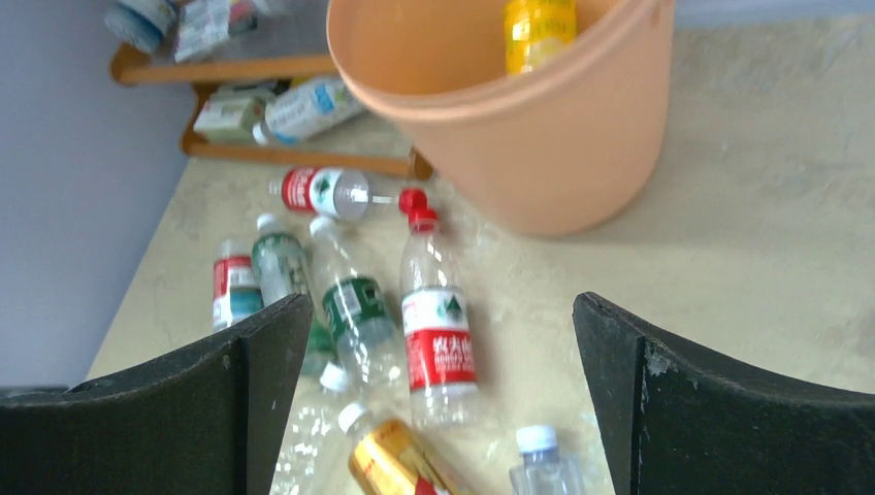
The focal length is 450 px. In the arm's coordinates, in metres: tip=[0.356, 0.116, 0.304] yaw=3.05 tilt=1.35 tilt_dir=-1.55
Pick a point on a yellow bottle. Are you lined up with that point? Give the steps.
Yellow bottle: pixel (545, 33)
Where the gripper would land if it went straight down: (586, 396)
Offset right in the image ≈ 0.024 m (as if seen from straight overhead; perspective puts the point's pixel left of the landing spot)
Offset up in the image ≈ 0.285 m
Image right, in the arm's axes = (cos(yaw), sin(yaw)) = (cos(3.05), sin(3.05)) = (-0.996, 0.091)
Image up, in the arm's axes = (-sin(yaw), cos(yaw)) = (-0.091, -0.996)
Move = offset right × image right + offset up × image up = 0.024 × (-0.996, 0.091) + 0.285 × (-0.091, -0.996) = (-0.050, -0.282) m
Target = tip + move = (0.356, 0.116) + (-0.050, -0.282) = (0.306, -0.166) m
Length of the move = √((-0.050)² + (-0.282)²) = 0.286 m
Lined up (within 0.02 m)? 0.286 ≥ 0.02, so no
